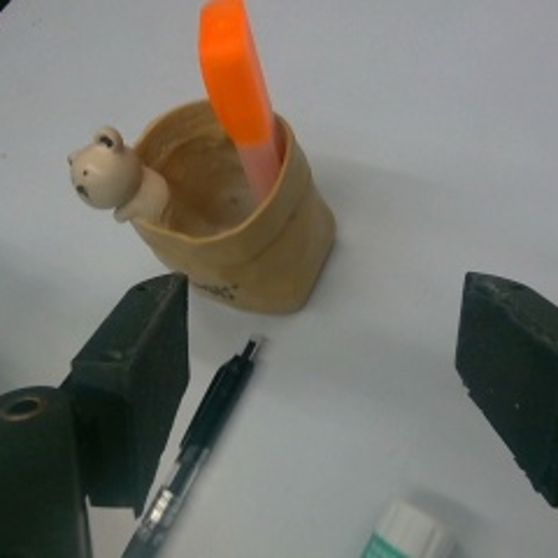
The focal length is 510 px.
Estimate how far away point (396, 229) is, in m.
0.242
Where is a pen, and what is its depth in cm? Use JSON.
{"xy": [229, 54], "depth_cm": 14.7}
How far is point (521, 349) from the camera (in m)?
0.080
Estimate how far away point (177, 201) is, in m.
0.237
